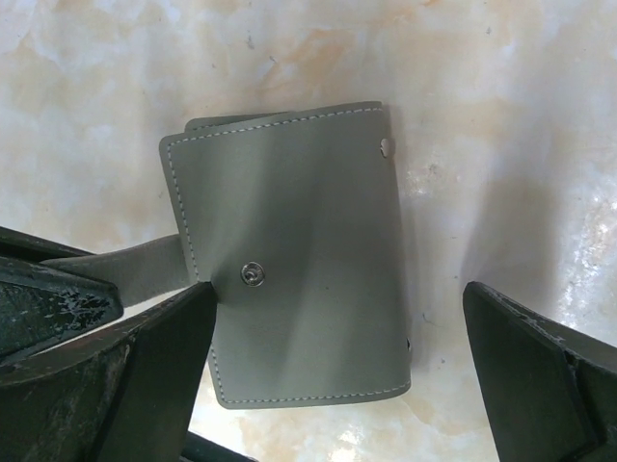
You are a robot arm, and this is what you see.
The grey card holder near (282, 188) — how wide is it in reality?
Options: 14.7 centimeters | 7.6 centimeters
7.6 centimeters
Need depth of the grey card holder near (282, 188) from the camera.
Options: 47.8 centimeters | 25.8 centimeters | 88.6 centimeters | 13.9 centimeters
13.9 centimeters
